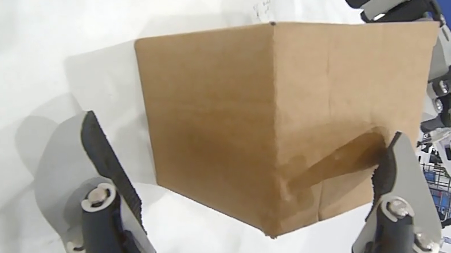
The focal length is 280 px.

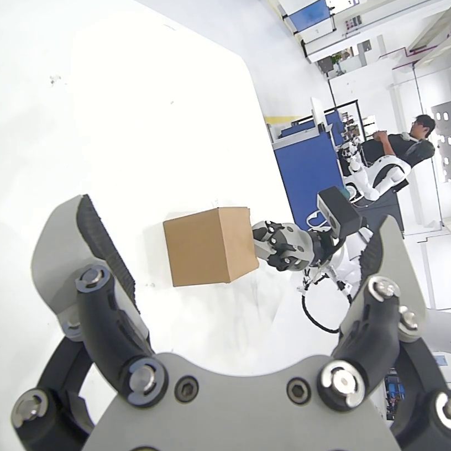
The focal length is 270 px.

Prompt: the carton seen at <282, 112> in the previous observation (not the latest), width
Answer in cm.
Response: About 7.7 cm.

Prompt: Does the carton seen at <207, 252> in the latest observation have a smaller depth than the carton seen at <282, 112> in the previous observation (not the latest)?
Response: No.

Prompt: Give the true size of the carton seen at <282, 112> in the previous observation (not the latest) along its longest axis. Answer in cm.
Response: About 13.7 cm.

